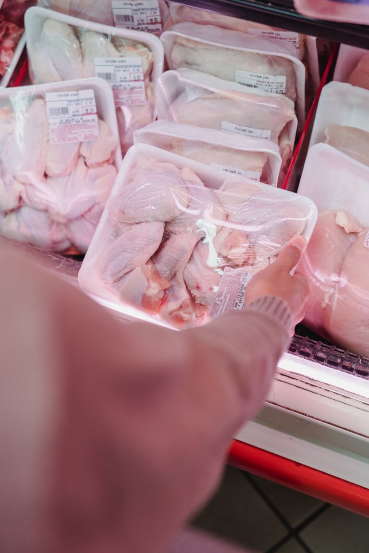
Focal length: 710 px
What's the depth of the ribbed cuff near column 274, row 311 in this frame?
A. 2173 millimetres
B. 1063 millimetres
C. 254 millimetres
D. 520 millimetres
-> B
